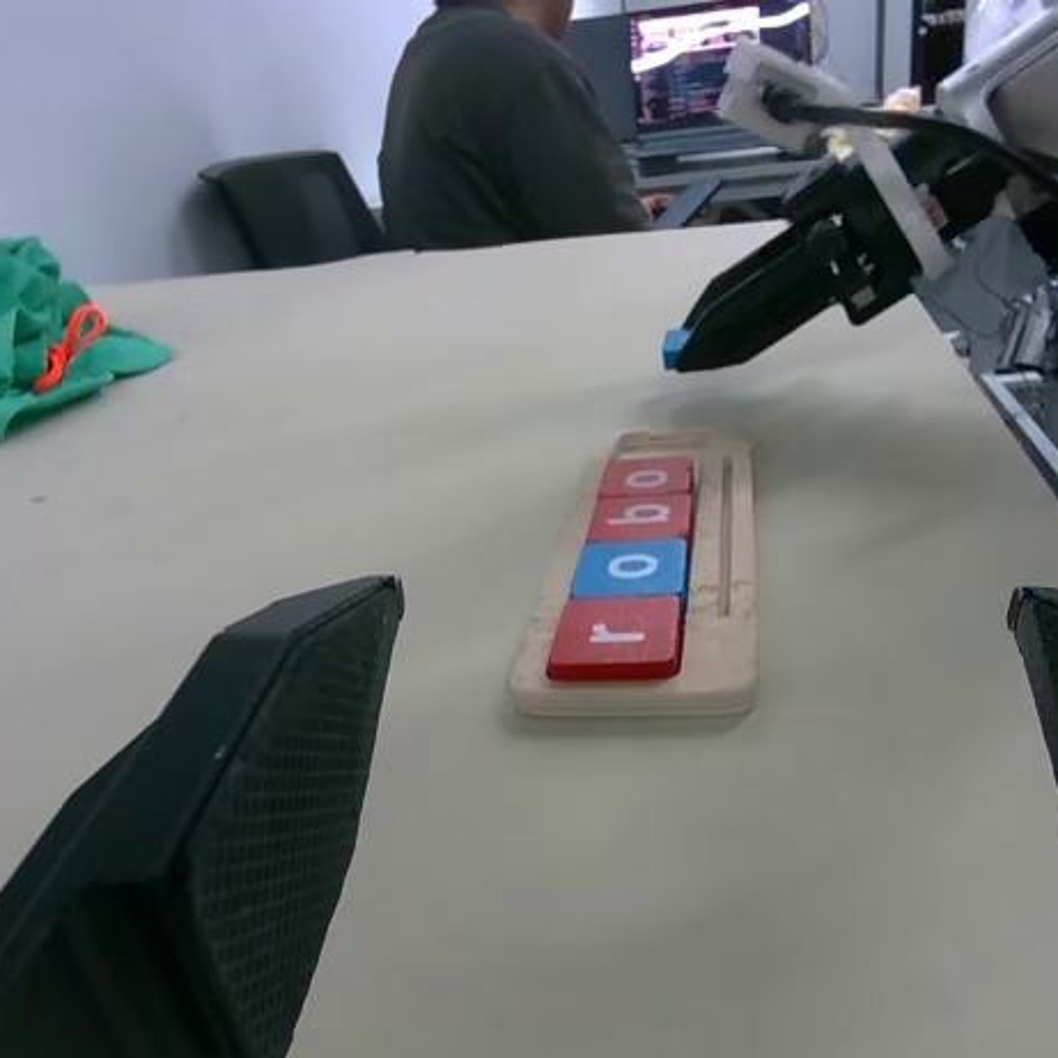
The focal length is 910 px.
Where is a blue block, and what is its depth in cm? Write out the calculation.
Location: (652, 568)
Edges: (576, 570), (686, 567)
Size in pixels = √((686 − 576)² + (570 − 567)²) = 110 px
Actual size ≈ 3.0 cm
Distance = focal length × actual size ÷ size in pixels = 910 × 3.0 ÷ 110 = 24.8 cm
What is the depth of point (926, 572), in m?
0.255
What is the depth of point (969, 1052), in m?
0.128
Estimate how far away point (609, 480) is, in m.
0.300
